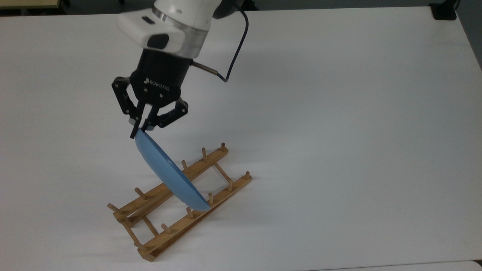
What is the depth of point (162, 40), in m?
0.46
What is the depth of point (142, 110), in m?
0.56
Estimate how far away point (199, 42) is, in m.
0.50
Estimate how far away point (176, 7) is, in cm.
46.2
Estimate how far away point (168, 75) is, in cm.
51.1
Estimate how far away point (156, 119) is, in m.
0.58
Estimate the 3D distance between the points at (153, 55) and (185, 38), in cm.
5.7
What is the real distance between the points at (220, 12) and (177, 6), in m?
0.14
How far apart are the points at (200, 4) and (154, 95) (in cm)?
16.8
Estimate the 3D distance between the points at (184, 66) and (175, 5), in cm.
9.2
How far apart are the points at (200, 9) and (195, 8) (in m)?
0.008
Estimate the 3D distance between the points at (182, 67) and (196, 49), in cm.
3.7
